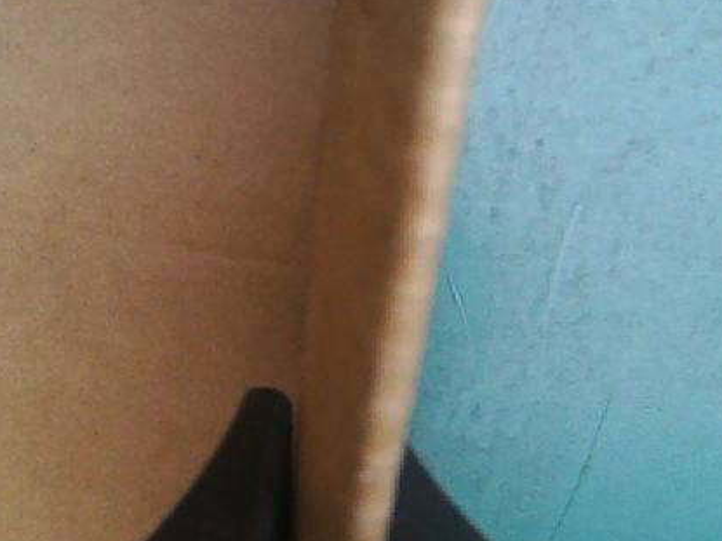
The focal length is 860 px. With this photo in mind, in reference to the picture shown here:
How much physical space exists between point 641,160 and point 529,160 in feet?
0.088

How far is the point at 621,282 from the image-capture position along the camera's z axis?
0.723 feet

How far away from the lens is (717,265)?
0.723 feet

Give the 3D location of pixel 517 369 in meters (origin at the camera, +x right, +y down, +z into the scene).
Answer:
(0.039, 0.025, 0.223)

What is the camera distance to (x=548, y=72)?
0.213 m

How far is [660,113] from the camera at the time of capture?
215 mm

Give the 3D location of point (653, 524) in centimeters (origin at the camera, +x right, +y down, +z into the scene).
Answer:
(7.4, 6.4, 22.9)

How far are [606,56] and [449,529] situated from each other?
0.157 meters

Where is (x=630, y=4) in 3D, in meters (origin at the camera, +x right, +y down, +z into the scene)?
(0.065, -0.064, 0.211)

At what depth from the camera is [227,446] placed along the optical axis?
0.101m

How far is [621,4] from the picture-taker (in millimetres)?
211

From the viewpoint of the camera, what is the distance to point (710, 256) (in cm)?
22.0

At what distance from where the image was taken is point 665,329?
22.2 cm

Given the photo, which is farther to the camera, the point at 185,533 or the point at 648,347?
the point at 648,347

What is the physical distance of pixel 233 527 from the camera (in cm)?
8.4

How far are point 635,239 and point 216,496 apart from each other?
0.513 ft

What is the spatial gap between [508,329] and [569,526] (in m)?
0.053

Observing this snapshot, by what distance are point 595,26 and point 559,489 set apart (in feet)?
0.381

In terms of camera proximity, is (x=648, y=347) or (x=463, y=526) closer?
(x=463, y=526)

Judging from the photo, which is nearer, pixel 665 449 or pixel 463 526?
pixel 463 526
